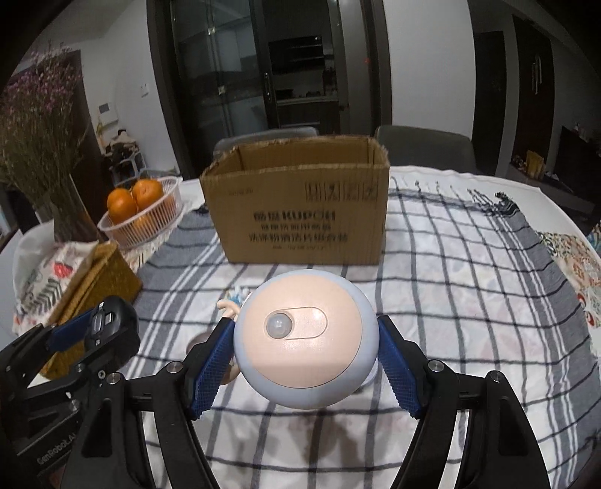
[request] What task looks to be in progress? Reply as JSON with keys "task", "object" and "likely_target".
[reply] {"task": "pick and place", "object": "round pink and white device", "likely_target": "cardboard box"}
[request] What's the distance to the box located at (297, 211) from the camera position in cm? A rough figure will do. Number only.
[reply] 27
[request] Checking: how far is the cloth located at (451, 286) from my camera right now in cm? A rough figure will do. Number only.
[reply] 28
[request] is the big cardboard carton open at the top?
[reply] Yes, it's open
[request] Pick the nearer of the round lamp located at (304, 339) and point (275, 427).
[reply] round lamp located at (304, 339)
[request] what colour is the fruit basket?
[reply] White
